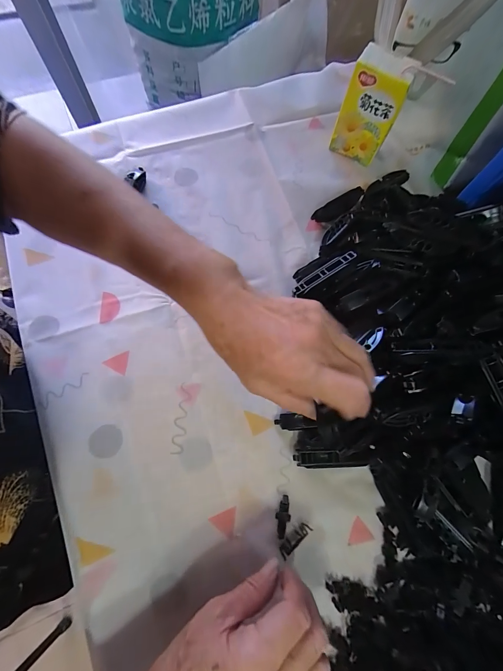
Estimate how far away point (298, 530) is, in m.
0.27
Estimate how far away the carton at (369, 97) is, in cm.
37.6
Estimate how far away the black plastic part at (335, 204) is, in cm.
38.5
